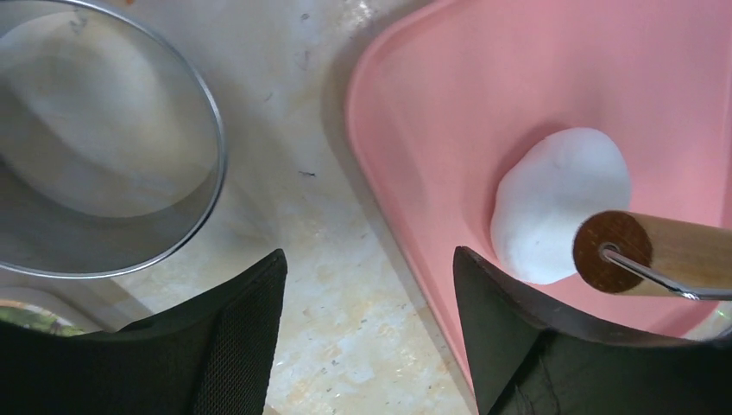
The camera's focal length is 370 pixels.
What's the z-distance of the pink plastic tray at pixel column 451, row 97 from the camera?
15.5cm
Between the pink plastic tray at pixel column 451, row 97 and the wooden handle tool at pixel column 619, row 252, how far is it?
8.5cm
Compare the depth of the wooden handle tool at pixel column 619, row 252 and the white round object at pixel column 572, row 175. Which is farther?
The white round object
